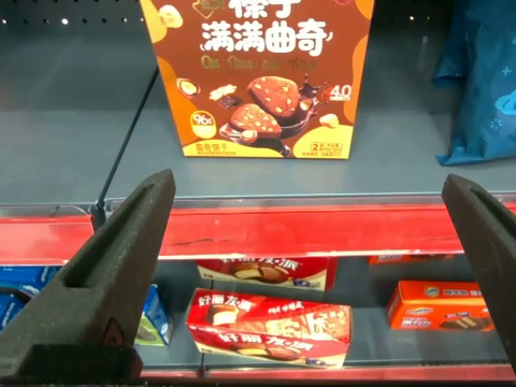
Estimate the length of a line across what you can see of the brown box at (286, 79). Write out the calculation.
Physical size ≈ 13.0 cm
Endpoints: (163, 79), (360, 79)
Apparent size = 360 - 163 = 197 px
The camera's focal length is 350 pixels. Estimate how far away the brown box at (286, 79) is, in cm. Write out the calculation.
Distance = focal length · physical size / apparent size = 350 · 13.0 / 197 = 23.1 cm
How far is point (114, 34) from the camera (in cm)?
42.9
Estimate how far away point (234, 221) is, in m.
0.25
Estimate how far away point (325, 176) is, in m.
0.27
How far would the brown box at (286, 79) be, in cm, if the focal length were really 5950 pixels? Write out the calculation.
Distance = focal length · physical size / apparent size = 5950 · 13.0 / 197 = 392.6 cm
